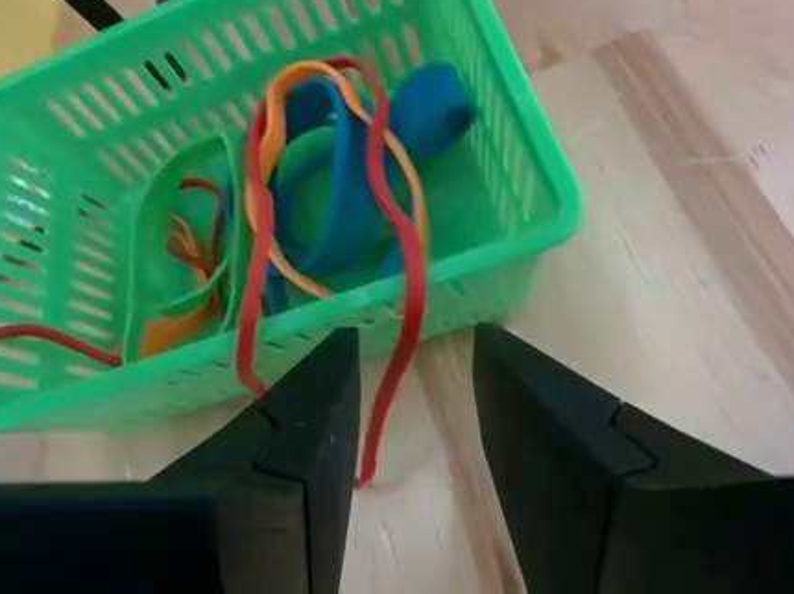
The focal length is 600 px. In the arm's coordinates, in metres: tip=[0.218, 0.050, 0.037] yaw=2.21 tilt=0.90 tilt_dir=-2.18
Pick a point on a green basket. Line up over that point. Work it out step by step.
Green basket: pixel (512, 106)
Spot straight below the gripper: (488, 422)
Gap right in the image ≈ 0.020 m
Gap up in the image ≈ 0.051 m
Image right, in the arm's axes = (cos(yaw), sin(yaw)) = (cos(2.21), sin(2.21)) = (-0.597, 0.803)
Image up, in the arm's axes = (-sin(yaw), cos(yaw)) = (-0.803, -0.597)
Move = gap right × image right + gap up × image up = 0.020 × (-0.597, 0.803) + 0.051 × (-0.803, -0.597) = (-0.053, -0.014) m
Goal = tip + move = (0.218, 0.050) + (-0.053, -0.014) = (0.165, 0.036) m
Length of the move = √((-0.053)² + (-0.014)²) = 0.055 m
Lined up to begin with (within 0.02 m)? 0.055 ≥ 0.02, so no
